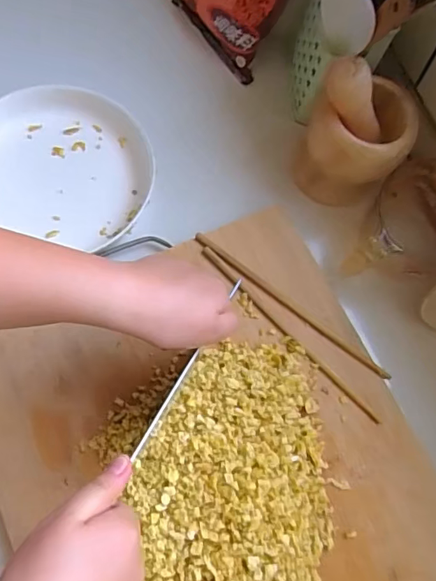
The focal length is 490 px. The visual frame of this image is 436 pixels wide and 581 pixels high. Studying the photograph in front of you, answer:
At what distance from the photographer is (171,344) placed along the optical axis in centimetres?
34.4

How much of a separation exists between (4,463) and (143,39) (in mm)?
624

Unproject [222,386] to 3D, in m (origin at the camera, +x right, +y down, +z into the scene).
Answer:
(0.003, 0.086, 0.446)

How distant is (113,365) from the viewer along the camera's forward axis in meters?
0.47

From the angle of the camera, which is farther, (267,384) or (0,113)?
(0,113)

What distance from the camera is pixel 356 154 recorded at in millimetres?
479

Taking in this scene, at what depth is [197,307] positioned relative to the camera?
1.145 feet

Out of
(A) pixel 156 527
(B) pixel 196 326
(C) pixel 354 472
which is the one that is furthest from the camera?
(C) pixel 354 472

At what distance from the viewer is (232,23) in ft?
1.84

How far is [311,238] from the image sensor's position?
1.926ft

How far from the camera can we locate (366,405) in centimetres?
47.7

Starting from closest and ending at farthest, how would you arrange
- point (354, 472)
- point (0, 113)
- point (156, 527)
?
point (156, 527) < point (354, 472) < point (0, 113)

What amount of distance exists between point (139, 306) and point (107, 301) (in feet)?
0.07

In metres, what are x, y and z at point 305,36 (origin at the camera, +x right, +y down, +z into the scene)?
(0.095, -0.278, 0.546)

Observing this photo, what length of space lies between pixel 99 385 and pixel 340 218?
322 mm

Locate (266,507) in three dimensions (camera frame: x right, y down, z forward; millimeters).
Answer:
(40, 181, 417)

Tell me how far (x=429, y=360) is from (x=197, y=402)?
25.0cm

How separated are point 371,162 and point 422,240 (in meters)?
0.10

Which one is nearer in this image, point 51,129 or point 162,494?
point 162,494

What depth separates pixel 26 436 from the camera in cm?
43.7

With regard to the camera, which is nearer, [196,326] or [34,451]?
[196,326]

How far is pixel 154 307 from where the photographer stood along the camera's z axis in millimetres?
331

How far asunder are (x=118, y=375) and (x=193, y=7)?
0.45 metres
